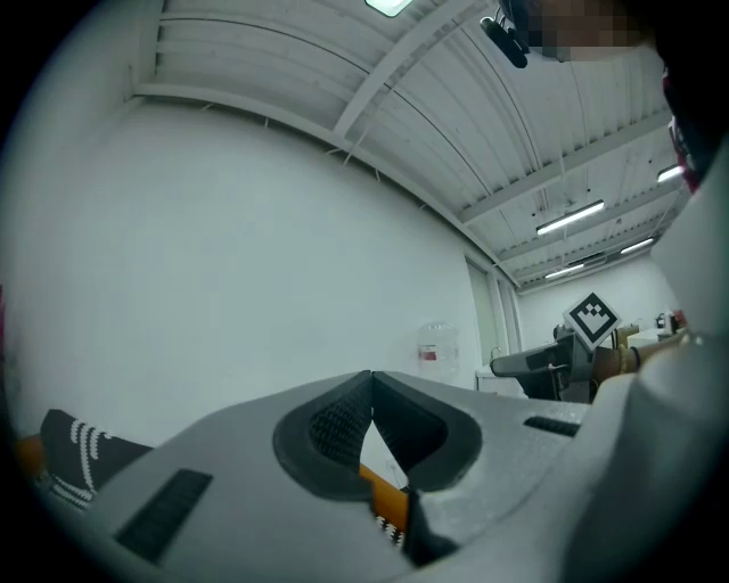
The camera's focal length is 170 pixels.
Q1. How far is point (452,259) away from point (417,264)? Use feet.
A1. ~2.7 ft

Q2. Does point (455,260) appear deeper in the image than point (417,264)?
A2. Yep

Q3. Looking at this photo, what's the depth of point (354,170)? Use feet.
A3. Its depth is about 4.6 ft.

Q4. Estimate depth: point (333,141). Use feet.
A4. Approximately 3.7 ft.

Q5. Camera-to-point (452,259) range? Use feet.
A5. Somewhere near 6.7 ft.

Q6. Looking at this photo, what's the depth of point (332,136)? Use feet.
A6. About 3.6 ft.

